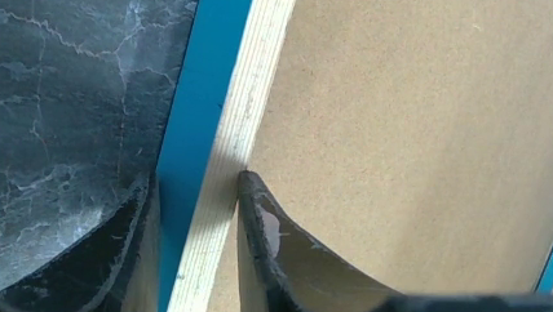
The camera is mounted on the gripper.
**Question:** Identify whichever of pixel (428, 67) and pixel (306, 67) lies farther from the camera.
**Answer:** pixel (428, 67)

**Question:** Pixel (473, 114) closer than 50 cm to the lens?
**Answer:** Yes

**Question:** Estimate the camera's range to pixel (251, 79).
**Answer:** Roughly 14.1 cm.

**Question:** What distance separates pixel (160, 84) from the camera?
**Answer:** Around 14.2 cm.

**Question:** camera to pixel (499, 147) distance pls
**Answer:** Depth: 28.9 cm.

**Question:** How far off is pixel (203, 78) from whoever took this picture?
**Answer:** The camera is 14.0 cm from pixel (203, 78).

